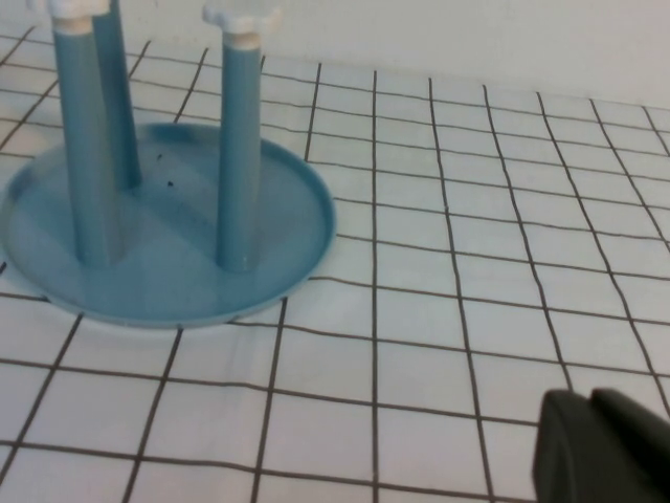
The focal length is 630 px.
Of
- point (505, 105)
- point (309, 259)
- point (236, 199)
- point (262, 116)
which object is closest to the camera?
point (236, 199)

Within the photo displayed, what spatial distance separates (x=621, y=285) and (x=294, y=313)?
7.68 inches

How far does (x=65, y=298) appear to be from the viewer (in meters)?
0.306

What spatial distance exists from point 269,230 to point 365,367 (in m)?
0.107

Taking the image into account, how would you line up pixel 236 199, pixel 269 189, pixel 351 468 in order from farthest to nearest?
pixel 269 189 → pixel 236 199 → pixel 351 468

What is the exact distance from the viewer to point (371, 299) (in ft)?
1.110

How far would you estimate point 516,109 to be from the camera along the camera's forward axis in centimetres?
52.5

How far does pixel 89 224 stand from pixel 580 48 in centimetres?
42.3

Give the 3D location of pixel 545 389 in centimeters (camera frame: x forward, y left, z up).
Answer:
(30.8, -10.2, -6.0)

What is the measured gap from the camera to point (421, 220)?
398 millimetres

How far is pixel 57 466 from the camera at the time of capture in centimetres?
24.8

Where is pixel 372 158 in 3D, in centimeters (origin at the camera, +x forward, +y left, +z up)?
(44.4, -2.7, 7.5)

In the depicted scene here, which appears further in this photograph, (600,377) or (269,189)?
(269,189)

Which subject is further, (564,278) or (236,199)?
(564,278)

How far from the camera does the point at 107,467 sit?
250 mm

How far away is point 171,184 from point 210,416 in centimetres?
16.8

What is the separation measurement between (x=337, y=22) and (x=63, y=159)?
0.839 feet

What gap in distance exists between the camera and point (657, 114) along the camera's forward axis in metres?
0.550

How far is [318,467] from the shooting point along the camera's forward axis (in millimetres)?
260

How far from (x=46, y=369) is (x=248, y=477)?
0.104 meters

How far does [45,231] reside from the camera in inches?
13.43

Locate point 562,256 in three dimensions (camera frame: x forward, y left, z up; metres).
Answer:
(0.388, -0.139, 0.005)

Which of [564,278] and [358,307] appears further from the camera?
[564,278]
